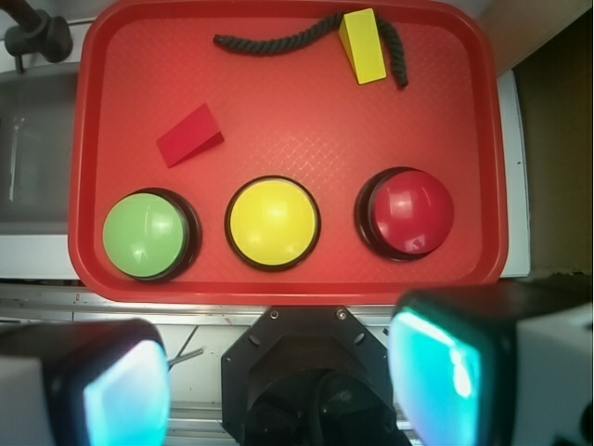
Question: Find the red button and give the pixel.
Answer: (406, 212)

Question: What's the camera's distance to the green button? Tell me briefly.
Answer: Relative to the camera, the green button sits at a depth of 0.257 metres.

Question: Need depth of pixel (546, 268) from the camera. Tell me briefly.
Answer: Looking through the camera, pixel (546, 268) is about 0.276 metres away.

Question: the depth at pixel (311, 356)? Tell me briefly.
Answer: Measured from the camera, pixel (311, 356) is 0.215 metres away.

